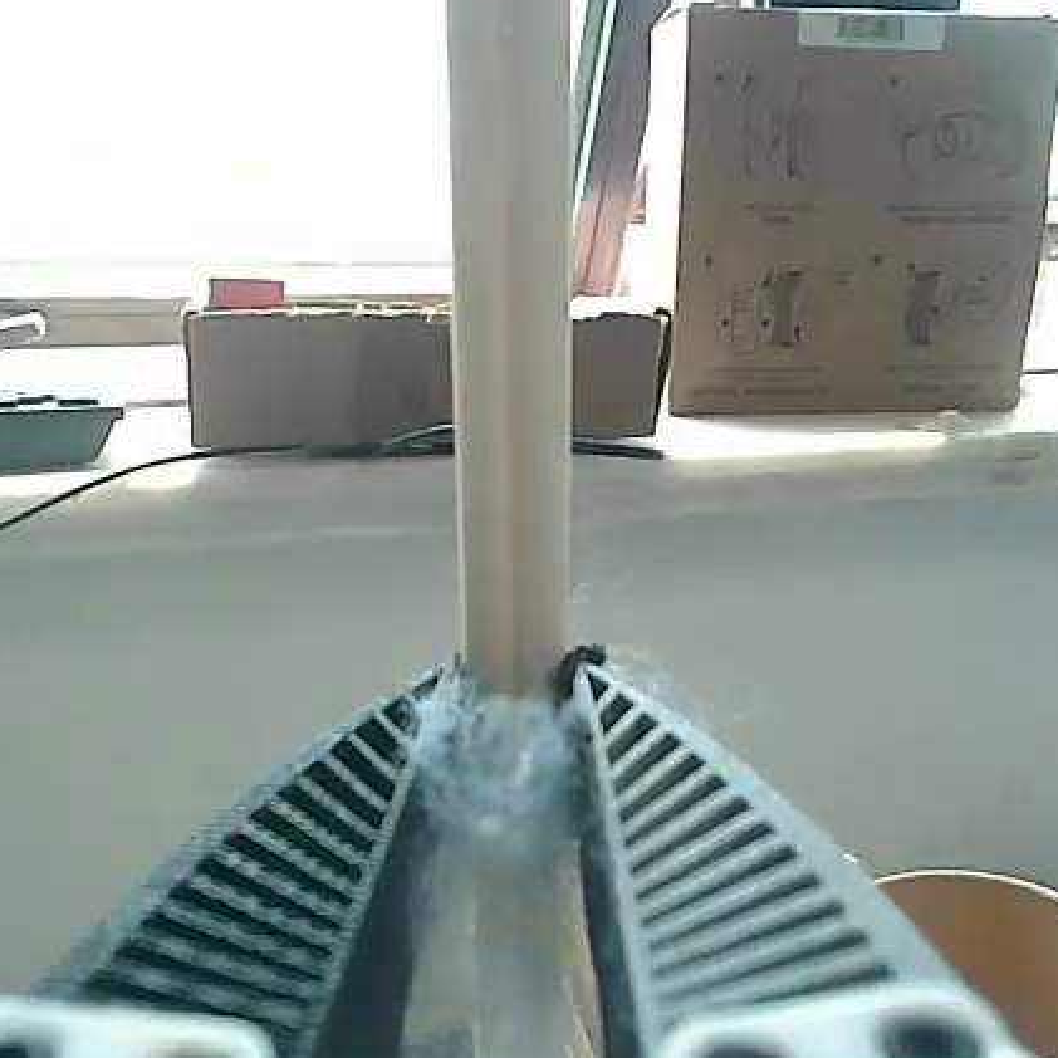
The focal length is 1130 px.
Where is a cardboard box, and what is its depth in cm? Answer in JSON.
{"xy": [865, 207], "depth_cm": 52.1}
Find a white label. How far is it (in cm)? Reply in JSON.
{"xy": [870, 28], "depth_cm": 50.3}
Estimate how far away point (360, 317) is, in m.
0.403
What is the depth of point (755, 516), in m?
0.512
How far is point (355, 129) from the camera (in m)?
0.733
